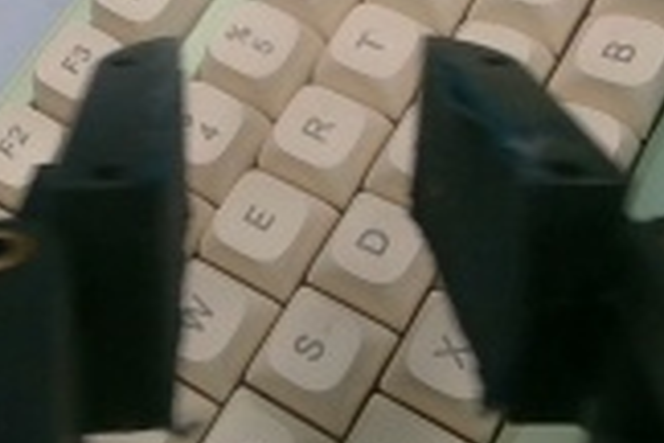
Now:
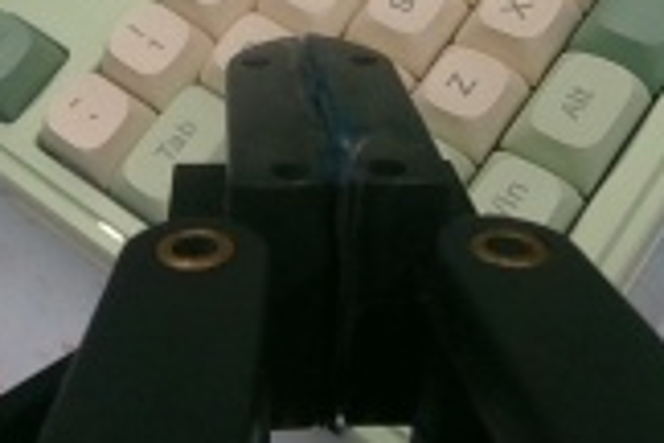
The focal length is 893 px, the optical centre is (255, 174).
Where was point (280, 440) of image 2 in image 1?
out of view
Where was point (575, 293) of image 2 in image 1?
on the gripper
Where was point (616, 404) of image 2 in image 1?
on the gripper
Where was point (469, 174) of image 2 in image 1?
out of view
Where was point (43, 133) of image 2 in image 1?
out of view
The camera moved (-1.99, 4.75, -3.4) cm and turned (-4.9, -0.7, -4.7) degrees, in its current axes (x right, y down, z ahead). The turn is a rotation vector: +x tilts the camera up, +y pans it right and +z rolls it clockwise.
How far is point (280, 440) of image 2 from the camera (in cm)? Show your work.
Match in image 1: out of view, so can't triangulate
Estimated depth ~ 17.0 cm
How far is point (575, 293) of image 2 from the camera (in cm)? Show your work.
Match in image 1: it moves with the camera, so can't triangulate
Estimated depth ~ 7.3 cm
